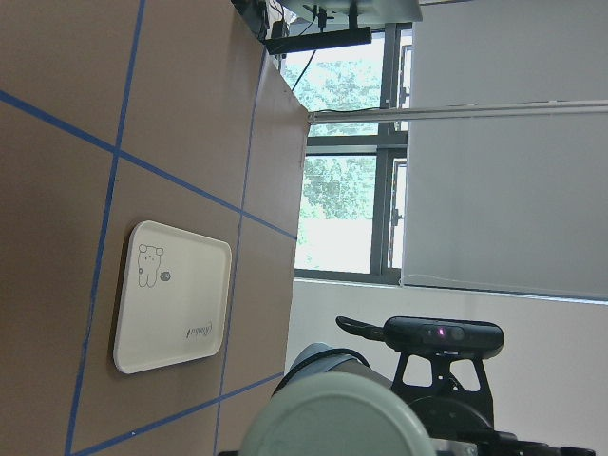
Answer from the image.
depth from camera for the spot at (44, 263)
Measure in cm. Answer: 49.9
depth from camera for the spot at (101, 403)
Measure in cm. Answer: 59.4
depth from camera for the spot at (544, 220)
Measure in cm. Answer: 215.6
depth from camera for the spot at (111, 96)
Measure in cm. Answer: 58.7
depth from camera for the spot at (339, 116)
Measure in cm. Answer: 132.7
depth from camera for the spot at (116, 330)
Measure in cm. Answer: 61.5
